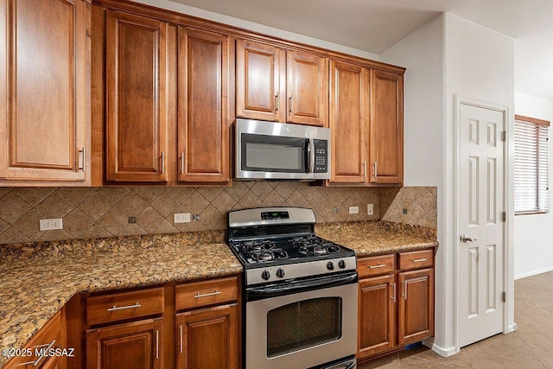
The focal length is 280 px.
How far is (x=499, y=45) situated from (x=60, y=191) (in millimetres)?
3873

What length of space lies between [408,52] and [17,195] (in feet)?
10.9

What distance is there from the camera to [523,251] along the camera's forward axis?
13.6 feet

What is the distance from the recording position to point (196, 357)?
62.0 inches

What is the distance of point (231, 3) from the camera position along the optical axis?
7.14 feet

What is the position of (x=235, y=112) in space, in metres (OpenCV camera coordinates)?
(-0.30, -0.53, 2.03)

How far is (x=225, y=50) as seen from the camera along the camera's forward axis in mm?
1981

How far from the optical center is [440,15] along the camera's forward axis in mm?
2316

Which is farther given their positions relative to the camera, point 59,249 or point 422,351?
point 422,351

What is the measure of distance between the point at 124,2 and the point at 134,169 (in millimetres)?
1040

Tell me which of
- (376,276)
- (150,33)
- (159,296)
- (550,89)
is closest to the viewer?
(159,296)

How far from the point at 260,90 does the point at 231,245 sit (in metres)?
1.21

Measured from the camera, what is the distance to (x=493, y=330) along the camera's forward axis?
8.33ft

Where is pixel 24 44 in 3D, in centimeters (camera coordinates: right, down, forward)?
(-119, -66, 130)

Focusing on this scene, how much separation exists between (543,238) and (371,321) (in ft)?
13.5

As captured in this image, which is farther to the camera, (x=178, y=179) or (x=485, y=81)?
(x=485, y=81)

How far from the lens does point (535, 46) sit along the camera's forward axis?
9.18ft

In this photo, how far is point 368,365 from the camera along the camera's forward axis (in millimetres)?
2170

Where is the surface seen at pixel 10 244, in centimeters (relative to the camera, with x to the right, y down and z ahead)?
(-166, 37, 173)

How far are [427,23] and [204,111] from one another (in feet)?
6.92

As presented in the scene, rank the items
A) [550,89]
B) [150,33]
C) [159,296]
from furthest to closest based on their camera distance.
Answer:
[550,89] → [150,33] → [159,296]

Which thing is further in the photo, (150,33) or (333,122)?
(333,122)

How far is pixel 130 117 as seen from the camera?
5.74 feet
